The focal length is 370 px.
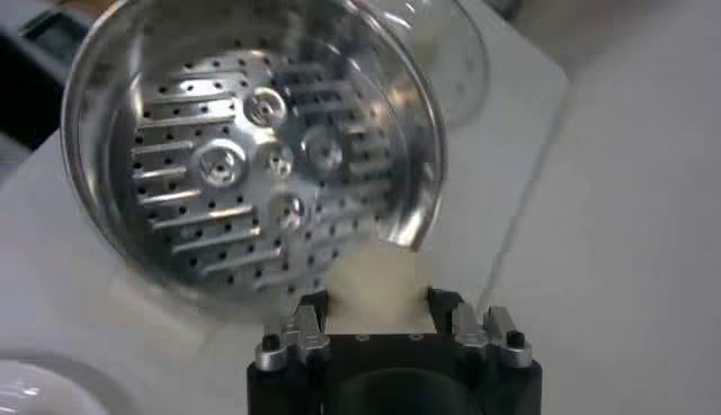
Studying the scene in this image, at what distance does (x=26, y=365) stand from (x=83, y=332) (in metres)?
0.05

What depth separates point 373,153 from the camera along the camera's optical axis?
1.305 feet

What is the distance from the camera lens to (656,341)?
1.049 feet

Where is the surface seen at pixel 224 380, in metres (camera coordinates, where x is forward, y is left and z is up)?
(0.440, 0.165, -0.197)

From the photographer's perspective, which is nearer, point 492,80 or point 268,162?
point 268,162

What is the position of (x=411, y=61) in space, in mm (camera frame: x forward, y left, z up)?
(353, -46, 146)

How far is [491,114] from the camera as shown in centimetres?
64.8

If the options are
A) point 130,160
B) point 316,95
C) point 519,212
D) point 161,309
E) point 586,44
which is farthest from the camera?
point 586,44

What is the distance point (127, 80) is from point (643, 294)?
1.693ft

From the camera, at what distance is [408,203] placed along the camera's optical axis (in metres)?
0.36

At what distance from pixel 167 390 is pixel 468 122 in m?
0.57

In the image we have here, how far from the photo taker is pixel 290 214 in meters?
0.36

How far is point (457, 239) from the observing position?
0.58 metres

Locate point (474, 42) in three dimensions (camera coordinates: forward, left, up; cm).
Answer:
(66.0, -19.9, 30.8)

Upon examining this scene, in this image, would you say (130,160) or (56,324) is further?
(56,324)

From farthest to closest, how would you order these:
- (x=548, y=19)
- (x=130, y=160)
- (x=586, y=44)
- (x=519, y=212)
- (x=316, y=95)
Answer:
(x=548, y=19) → (x=586, y=44) → (x=519, y=212) → (x=316, y=95) → (x=130, y=160)

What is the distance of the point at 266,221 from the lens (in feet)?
1.16

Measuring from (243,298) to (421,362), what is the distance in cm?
22.8

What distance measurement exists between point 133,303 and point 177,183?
11.7cm

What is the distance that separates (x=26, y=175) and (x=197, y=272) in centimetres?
27.9

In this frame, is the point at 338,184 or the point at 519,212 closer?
the point at 338,184

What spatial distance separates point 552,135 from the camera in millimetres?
680

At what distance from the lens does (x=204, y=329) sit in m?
0.27
